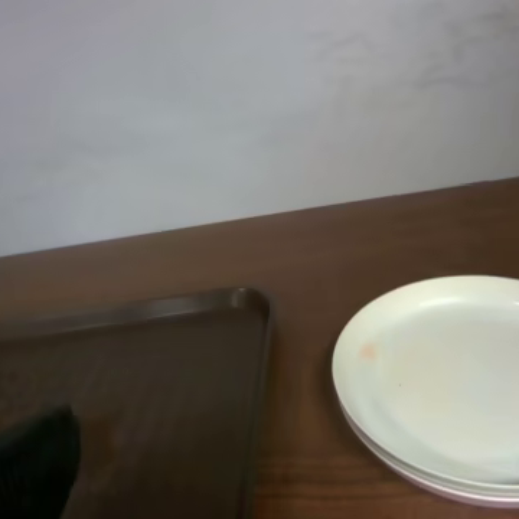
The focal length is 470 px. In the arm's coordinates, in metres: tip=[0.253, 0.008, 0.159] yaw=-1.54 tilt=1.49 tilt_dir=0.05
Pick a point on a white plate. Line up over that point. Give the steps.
White plate: pixel (469, 351)
Going straight down, the gripper lands: below the image
Error right in the image ≈ 0.089 m
Error up in the image ≈ 0.191 m
Image right, in the arm's axes = (cos(yaw), sin(yaw)) = (cos(-1.54), sin(-1.54)) = (0.031, -1.000)
Image up, in the arm's axes = (-sin(yaw), cos(yaw)) = (1.000, 0.031)
Move = error right × image right + error up × image up = 0.089 × (0.031, -1.000) + 0.191 × (1.000, 0.031) = (0.194, -0.083) m
New position = tip + move = (0.253, 0.008) + (0.194, -0.083) = (0.447, -0.075) m
Distance to move = √(0.194² + (-0.083)²) = 0.211 m
Lined up already (within 0.02 m)? 0.211 ≥ 0.02, so no
